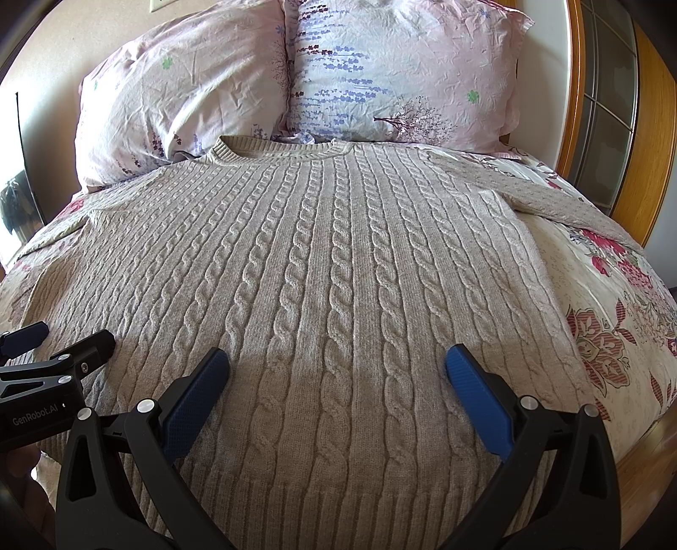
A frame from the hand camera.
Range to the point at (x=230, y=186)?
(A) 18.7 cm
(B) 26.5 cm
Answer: (B)
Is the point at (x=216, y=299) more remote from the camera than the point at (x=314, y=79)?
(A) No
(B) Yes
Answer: (A)
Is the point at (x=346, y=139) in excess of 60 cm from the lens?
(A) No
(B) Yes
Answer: (A)
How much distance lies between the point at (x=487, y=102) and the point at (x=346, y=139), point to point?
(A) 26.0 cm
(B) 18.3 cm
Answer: (A)
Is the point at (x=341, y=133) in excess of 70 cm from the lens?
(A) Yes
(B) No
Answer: (B)
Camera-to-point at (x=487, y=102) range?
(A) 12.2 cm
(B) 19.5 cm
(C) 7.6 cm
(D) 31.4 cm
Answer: (D)
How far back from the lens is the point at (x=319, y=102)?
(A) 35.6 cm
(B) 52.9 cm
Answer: (A)
